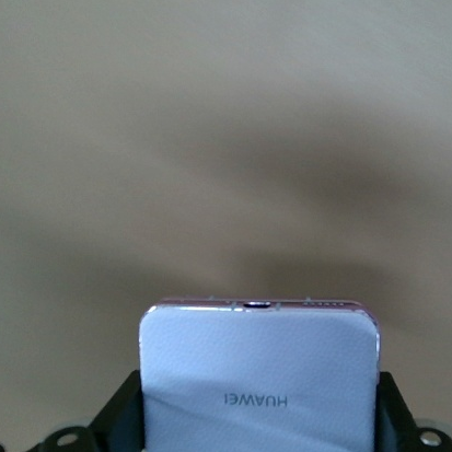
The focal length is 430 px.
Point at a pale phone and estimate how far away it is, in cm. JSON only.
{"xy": [258, 387], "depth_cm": 12.8}
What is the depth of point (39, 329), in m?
0.273
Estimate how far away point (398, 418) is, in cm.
11.9
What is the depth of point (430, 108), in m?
0.200
